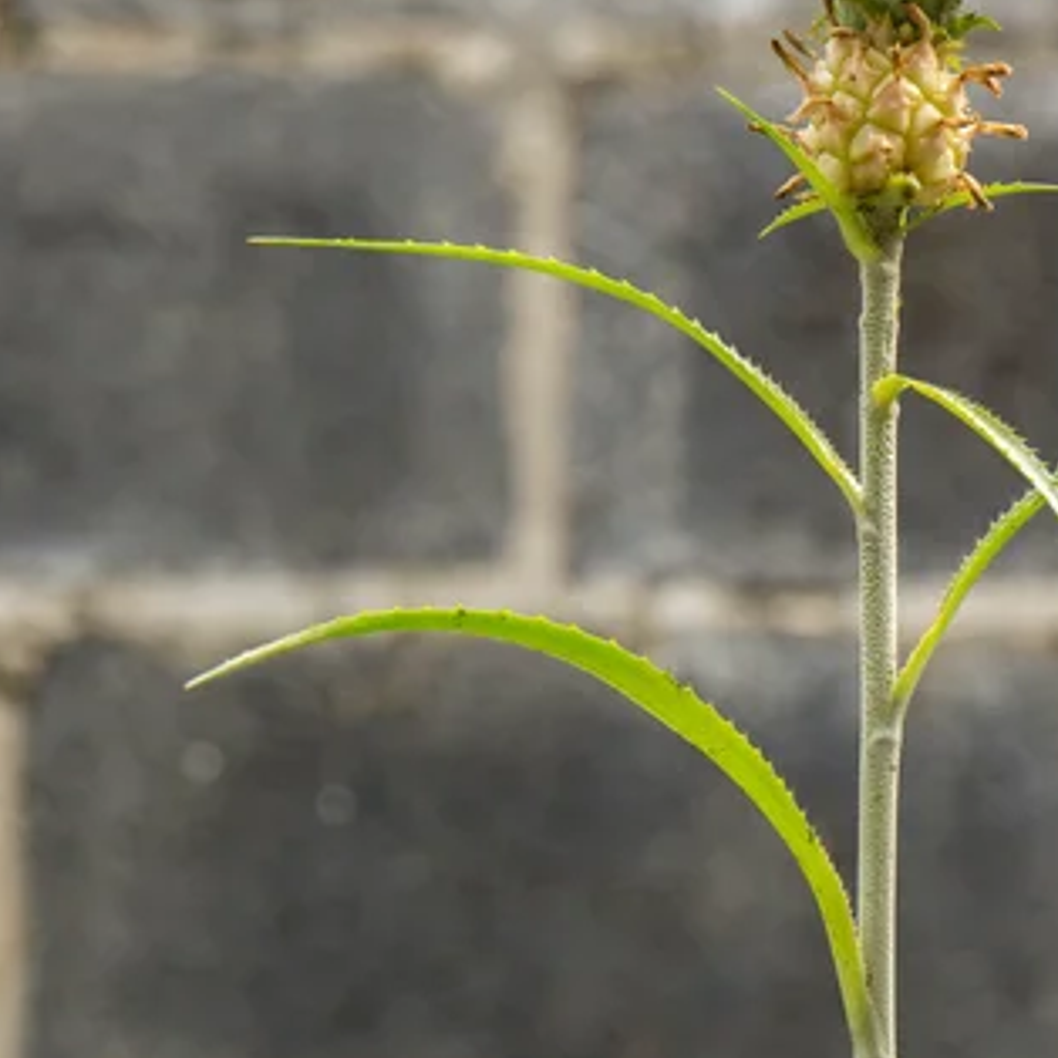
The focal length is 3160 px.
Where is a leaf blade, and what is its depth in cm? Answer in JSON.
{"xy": [648, 702], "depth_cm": 69.8}
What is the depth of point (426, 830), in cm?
115.6
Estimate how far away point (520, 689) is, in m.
1.157
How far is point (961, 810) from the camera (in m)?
1.151
